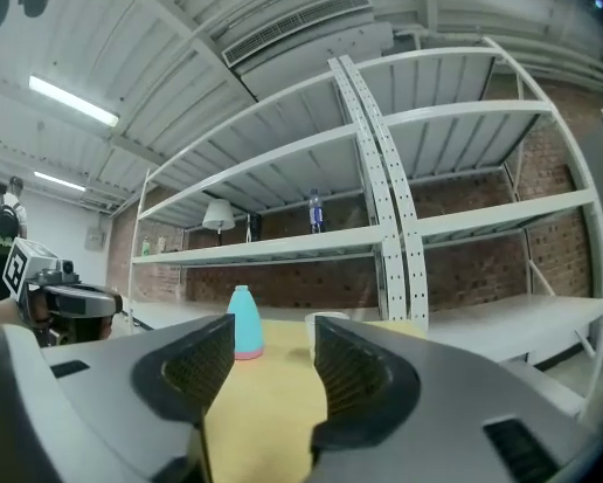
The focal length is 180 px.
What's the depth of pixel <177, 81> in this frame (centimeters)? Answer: That's 115.0 cm.
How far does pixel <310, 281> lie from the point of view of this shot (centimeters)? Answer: The depth is 125.0 cm.
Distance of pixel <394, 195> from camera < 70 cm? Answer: No.
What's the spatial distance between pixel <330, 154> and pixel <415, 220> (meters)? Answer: Best guess: 0.496 m.
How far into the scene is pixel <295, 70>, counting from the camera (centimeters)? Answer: Looks like 114.4 cm.
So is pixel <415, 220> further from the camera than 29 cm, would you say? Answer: Yes.
